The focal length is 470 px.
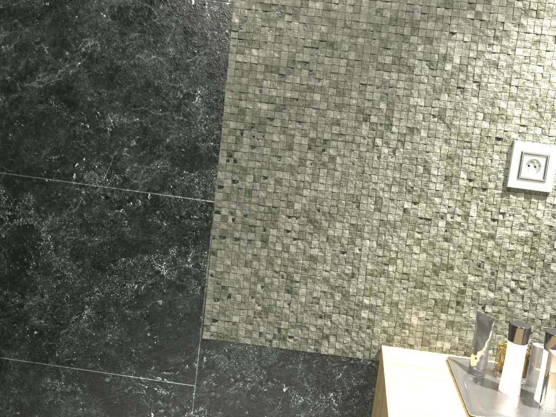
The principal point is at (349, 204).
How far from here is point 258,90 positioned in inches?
51.9

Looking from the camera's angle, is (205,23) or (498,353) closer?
(205,23)

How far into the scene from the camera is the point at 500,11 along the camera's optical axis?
1277mm

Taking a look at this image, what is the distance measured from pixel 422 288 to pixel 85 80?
1.11 metres

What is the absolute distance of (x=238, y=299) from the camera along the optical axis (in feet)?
4.50

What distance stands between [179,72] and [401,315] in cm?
93

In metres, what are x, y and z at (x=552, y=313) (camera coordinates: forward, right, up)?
(1.34, 0.57, -0.31)

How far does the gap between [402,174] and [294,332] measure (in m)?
0.55

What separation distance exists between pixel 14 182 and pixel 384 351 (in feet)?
3.82

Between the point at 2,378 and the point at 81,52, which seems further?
the point at 2,378

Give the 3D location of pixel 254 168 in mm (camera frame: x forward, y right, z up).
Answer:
(1338, -267, 104)

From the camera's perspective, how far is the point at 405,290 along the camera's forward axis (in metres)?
1.35

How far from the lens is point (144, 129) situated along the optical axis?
1.34 m

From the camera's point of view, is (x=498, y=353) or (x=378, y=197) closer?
(x=378, y=197)

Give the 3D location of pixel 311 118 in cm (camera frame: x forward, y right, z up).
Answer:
(132, -10, 24)

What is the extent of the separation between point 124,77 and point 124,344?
771mm

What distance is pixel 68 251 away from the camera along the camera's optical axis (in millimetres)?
1377

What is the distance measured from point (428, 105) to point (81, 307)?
1.16 m

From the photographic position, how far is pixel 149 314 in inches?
54.5

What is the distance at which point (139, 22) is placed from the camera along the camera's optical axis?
131 centimetres

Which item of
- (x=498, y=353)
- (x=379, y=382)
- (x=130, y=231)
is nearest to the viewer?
(x=379, y=382)

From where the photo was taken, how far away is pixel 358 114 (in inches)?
51.7

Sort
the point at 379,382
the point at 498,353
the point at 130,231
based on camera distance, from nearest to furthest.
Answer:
the point at 379,382, the point at 130,231, the point at 498,353
